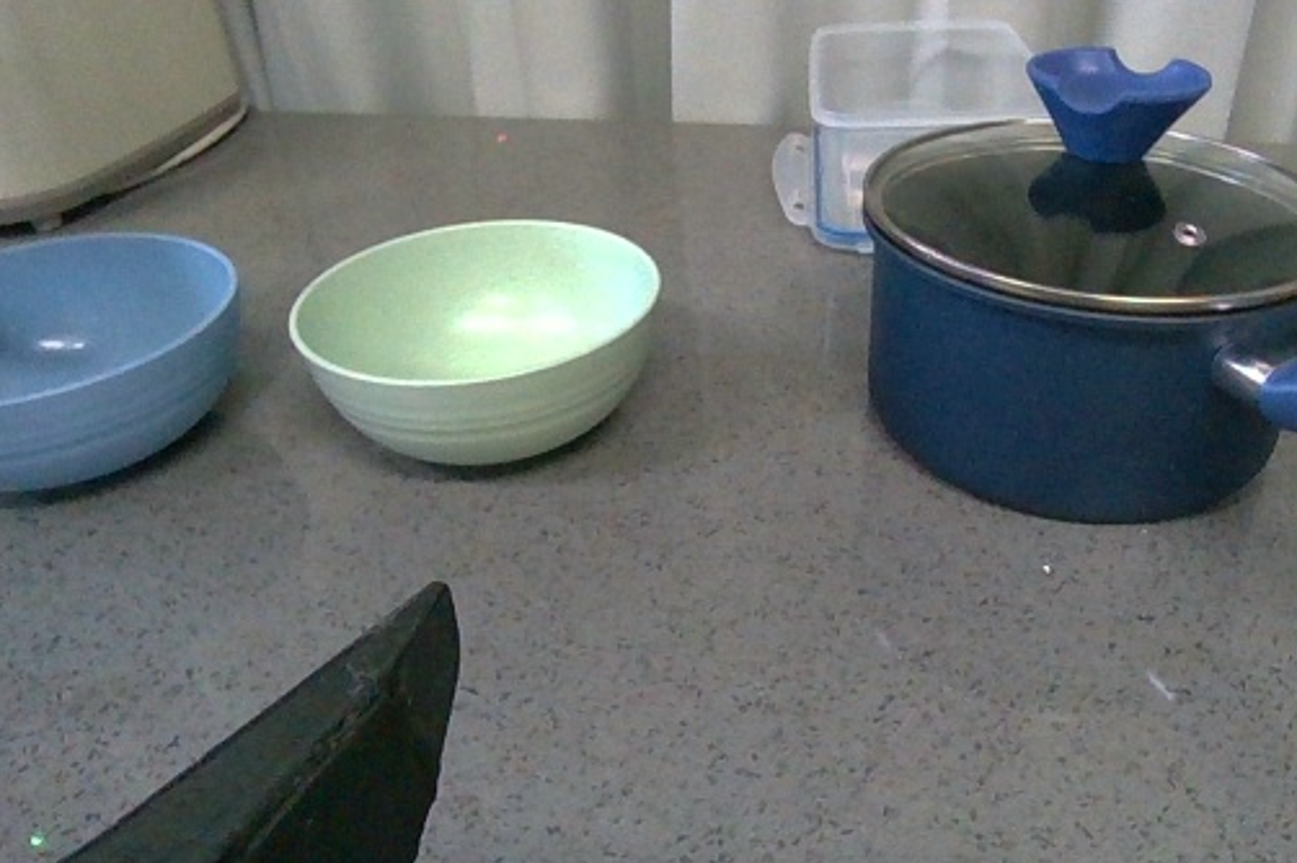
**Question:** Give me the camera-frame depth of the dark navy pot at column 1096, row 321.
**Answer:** The dark navy pot at column 1096, row 321 sits about 29.9 cm away.

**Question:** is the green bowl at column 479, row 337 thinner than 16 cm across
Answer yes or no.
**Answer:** Yes.

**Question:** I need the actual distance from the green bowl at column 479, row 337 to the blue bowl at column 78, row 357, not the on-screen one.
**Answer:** roughly 16.6 cm

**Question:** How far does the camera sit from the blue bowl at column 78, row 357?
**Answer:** Roughly 42.3 cm from the viewpoint.

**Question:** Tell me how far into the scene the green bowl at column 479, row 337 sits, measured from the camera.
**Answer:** About 42.7 cm from the camera.

